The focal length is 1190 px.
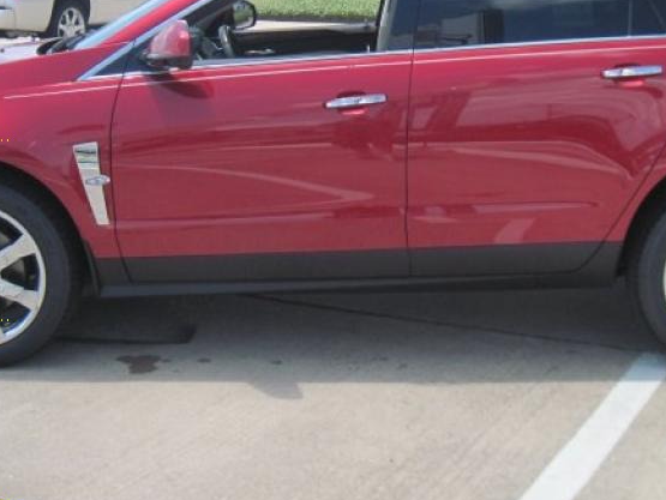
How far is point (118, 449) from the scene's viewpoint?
4130mm

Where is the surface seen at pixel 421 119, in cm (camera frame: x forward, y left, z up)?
(452, -34, 50)

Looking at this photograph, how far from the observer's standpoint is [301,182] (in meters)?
4.58

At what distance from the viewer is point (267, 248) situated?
4.67m

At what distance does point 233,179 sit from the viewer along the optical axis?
460cm

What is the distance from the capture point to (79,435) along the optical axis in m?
4.24

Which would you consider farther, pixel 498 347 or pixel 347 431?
pixel 498 347

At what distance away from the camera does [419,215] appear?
182 inches

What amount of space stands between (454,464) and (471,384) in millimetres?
742

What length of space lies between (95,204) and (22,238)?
0.33m

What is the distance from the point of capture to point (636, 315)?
4.82 metres

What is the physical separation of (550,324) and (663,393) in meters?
0.92

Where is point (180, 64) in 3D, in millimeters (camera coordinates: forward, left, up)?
(4513, 581, 709)

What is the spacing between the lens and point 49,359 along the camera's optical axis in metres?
4.99

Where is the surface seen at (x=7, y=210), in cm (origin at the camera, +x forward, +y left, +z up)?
(465, 126, 16)

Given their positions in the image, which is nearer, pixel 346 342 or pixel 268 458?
pixel 268 458

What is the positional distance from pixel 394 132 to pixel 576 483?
1492 mm

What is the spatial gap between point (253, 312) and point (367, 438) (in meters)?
1.56

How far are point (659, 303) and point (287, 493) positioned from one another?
5.75 ft

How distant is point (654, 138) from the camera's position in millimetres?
4513
